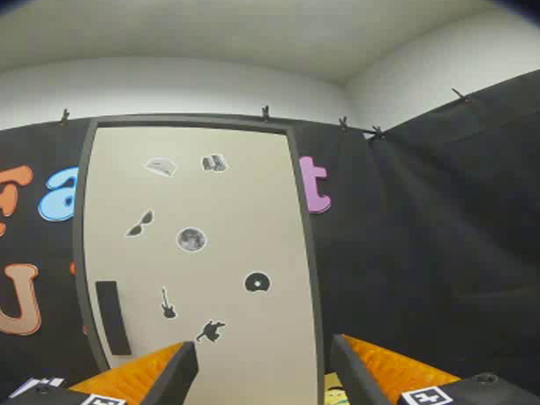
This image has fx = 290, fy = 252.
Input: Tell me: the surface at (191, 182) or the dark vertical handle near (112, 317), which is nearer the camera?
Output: The dark vertical handle near (112, 317).
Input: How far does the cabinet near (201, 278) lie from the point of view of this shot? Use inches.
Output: 16.0 in.
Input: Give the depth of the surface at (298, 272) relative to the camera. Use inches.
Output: 18.3 in.
